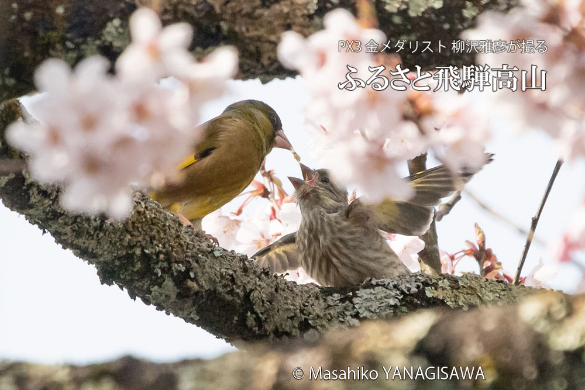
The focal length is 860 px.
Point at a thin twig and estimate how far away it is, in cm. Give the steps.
Pixel: (536, 221)
Opposite edges: (513, 282), (559, 158)
Apparent span = √((559 − 513)² + (282 − 158)²) = 132 px
Physical span ≈ 7.8 cm
Depth = focal length × physical span / apparent span = 860 × 7.8 / 132 = 50.8 cm
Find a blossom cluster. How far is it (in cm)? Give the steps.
Pixel: (119, 115)
Opposite edges: (37, 178), (231, 48)
Apparent span = √((231 − 37)² + (178 − 48)²) = 234 px
Physical span ≈ 9.2 cm
Depth = focal length × physical span / apparent span = 860 × 9.2 / 234 = 33.8 cm
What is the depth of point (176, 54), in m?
0.337
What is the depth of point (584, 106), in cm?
37.0
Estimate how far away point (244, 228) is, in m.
0.672
